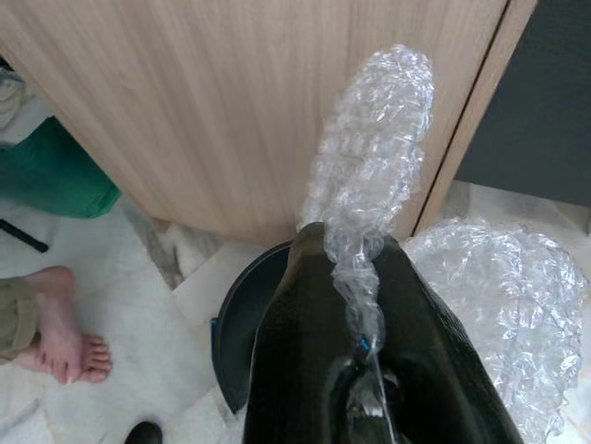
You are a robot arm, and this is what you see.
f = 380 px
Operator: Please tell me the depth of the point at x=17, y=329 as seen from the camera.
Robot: about 61.8 cm
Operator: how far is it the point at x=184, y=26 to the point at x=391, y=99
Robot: about 29.1 cm
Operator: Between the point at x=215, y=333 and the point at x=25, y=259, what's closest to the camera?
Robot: the point at x=215, y=333
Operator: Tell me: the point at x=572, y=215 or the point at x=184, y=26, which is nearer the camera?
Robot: the point at x=184, y=26
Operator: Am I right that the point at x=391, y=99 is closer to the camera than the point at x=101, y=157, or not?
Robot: yes
